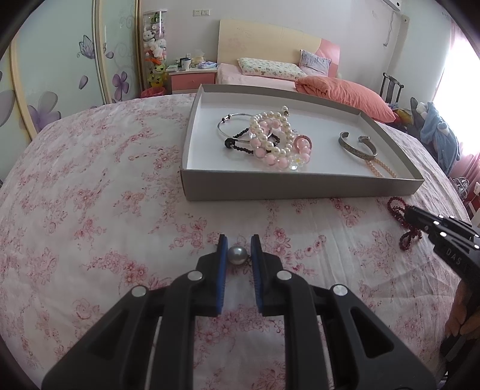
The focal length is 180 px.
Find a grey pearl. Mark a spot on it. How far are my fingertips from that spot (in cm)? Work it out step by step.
Where the fingertips would meet: at (239, 243), depth ~ 13.1 cm
Grey pearl: at (237, 255), depth ~ 11.7 cm
Forward = object depth - fingertip depth = 11.7 - 13.1 = -1.4 cm
Right of the fingertips ~ -0.1 cm
Down from the fingertips ~ 0.4 cm
Total distance = sqrt(forward**2 + right**2 + down**2) = sqrt((-1.4)**2 + (-0.1)**2 + 0.4**2) = 1.5 cm
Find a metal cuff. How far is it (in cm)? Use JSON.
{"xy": [364, 138], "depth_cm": 24.5}
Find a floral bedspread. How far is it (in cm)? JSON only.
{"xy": [97, 218], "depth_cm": 12.7}
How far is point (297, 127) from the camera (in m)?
0.252
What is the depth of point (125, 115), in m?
0.246
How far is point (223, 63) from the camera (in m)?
1.634
